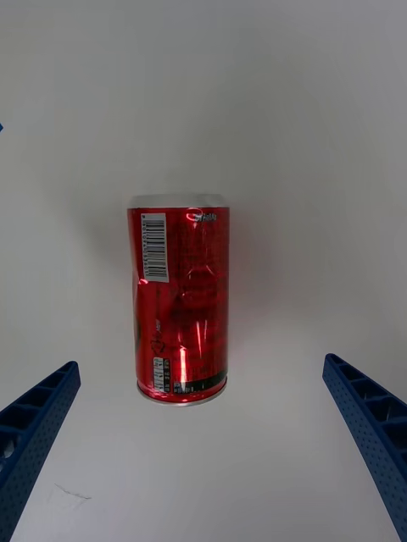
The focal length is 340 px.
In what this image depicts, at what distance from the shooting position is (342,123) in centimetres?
17.0

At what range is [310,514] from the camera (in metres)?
0.219

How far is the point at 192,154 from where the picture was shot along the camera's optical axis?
7.59 inches

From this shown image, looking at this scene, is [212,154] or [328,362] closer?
[328,362]

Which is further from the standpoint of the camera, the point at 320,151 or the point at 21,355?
the point at 21,355

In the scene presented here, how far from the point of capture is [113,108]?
0.654 ft

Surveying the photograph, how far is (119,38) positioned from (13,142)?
9.8 cm

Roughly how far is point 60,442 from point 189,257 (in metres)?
0.210

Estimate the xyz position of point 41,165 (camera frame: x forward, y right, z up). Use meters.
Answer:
(0.219, -0.105, 0.072)

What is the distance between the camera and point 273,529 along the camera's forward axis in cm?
22.9

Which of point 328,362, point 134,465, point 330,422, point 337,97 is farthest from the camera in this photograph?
point 134,465

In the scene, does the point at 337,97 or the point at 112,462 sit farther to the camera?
the point at 112,462

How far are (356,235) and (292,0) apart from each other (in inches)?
4.87

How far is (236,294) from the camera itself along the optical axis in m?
0.202

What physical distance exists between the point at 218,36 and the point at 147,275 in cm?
13.4

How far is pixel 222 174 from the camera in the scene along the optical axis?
191 mm

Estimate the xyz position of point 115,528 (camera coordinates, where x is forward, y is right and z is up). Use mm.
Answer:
(267, -68, -207)

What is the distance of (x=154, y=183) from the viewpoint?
0.202m

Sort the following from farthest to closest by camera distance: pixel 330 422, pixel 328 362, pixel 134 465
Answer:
1. pixel 134 465
2. pixel 330 422
3. pixel 328 362

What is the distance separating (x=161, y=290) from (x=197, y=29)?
144 millimetres

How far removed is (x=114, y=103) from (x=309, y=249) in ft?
0.473

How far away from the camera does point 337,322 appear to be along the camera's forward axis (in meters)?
0.190

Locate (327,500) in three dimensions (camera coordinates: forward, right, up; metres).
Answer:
(0.214, 0.083, -0.148)
